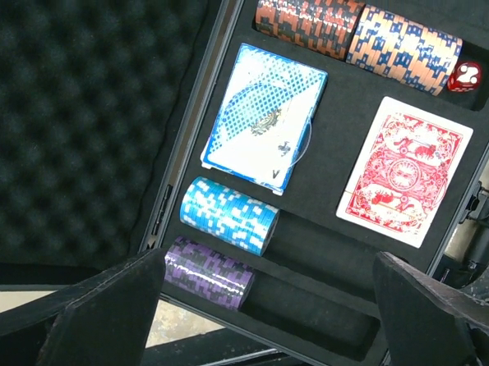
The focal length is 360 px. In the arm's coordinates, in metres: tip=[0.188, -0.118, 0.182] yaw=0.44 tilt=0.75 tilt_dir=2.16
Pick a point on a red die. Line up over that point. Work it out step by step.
Red die: at (466, 77)
Where the gripper would land: (296, 215)
Offset right in the picture ≈ 0.119 m
Offset up in the picture ≈ 0.102 m
Picture right, in the arm's axes = (cos(yaw), sin(yaw)) = (cos(0.44), sin(0.44)) = (0.905, 0.426)
Picture up, in the arm's axes = (-sin(yaw), cos(yaw)) = (-0.426, 0.905)
Move = offset right × picture right + offset up × picture up = 0.119 × (0.905, 0.426) + 0.102 × (-0.426, 0.905) = (0.064, 0.143) m
New position = tip + move = (0.188, -0.118) + (0.064, 0.143) = (0.252, 0.025) m
Length of the move = √(0.064² + 0.143²) = 0.157 m
Lined up before moving (within 0.02 m)? 0.157 ≥ 0.02, so no
